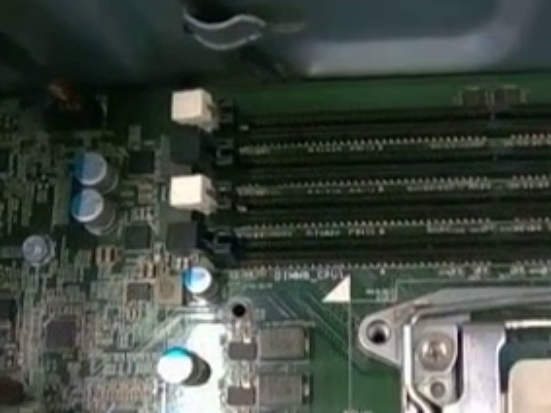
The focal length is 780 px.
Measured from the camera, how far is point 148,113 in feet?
0.649

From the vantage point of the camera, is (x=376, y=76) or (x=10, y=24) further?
(x=376, y=76)

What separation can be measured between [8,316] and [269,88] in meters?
0.083

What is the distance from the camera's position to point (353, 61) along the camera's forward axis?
0.192 m

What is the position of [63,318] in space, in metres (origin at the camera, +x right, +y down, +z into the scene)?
(-0.050, 0.027, 0.185)

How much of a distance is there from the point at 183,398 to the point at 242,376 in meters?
0.014

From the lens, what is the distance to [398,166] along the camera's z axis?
182mm

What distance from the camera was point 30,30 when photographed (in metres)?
0.172

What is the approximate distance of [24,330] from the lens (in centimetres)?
18.6

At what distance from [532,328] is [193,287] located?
0.075 meters

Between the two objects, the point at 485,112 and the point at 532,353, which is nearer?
the point at 532,353

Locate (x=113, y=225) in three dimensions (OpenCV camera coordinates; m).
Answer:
(-0.039, 0.005, 0.190)

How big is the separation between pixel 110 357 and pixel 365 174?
0.241 ft

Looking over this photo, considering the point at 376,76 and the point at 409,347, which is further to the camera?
the point at 376,76

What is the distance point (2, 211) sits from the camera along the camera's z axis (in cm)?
19.6

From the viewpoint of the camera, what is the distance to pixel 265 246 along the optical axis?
180mm

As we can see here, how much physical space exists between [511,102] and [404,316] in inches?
2.26

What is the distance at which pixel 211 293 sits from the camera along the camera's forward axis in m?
0.178

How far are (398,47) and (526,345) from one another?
0.076 metres

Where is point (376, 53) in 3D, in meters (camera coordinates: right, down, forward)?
(0.025, -0.036, 0.190)

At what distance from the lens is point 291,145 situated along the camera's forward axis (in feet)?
0.617
